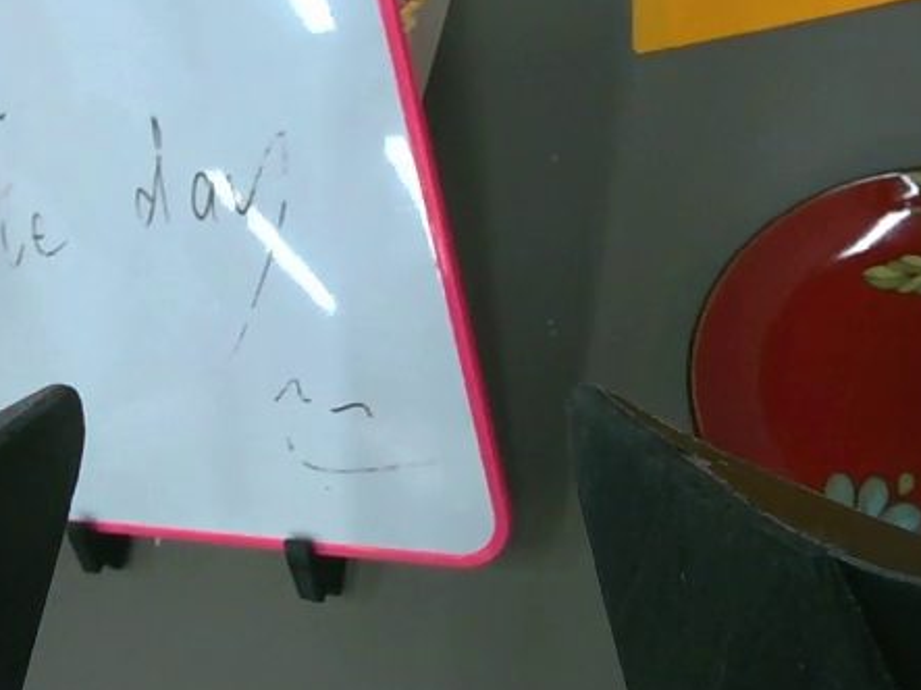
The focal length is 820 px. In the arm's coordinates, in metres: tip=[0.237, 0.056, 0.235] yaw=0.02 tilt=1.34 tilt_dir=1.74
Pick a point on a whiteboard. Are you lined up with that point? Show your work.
Whiteboard: pixel (102, 148)
Going straight down, the gripper lands at: (617, 538)
Error right in the picture ≈ -0.161 m
Error up in the picture ≈ 0.154 m
Picture right, in the arm's axes = (cos(yaw), sin(yaw)) = (cos(0.02), sin(0.02)) = (1.000, 0.020)
Picture up, in the arm's axes = (-sin(yaw), cos(yaw)) = (-0.020, 1.000)
Move = error right · picture right + error up · picture up = -0.161 · (1.000, 0.020) + 0.154 · (-0.020, 1.000) = (-0.164, 0.151) m
Goal = tip + move = (0.237, 0.056) + (-0.164, 0.151) = (0.073, 0.207) m
Length of the move = √((-0.164)² + 0.151²) = 0.223 m
Lined up (within 0.02 m)? 0.223 ≥ 0.02, so no
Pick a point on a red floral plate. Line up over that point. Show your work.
Red floral plate: pixel (851, 346)
Going straight down, the gripper lands at: (617, 538)
Error right in the picture ≈ 0.096 m
Error up in the picture ≈ 0.061 m
Picture right, in the arm's axes = (cos(yaw), sin(yaw)) = (cos(0.02), sin(0.02)) = (1.000, 0.020)
Picture up, in the arm's axes = (-sin(yaw), cos(yaw)) = (-0.020, 1.000)
Move = error right · picture right + error up · picture up = 0.096 · (1.000, 0.020) + 0.061 · (-0.020, 1.000) = (0.095, 0.063) m
Goal = tip + move = (0.237, 0.056) + (0.095, 0.063) = (0.332, 0.119) m
Length of the move = √(0.095² + 0.063²) = 0.114 m
Lined up before moving (within 0.02 m)? 0.114 ≥ 0.02, so no
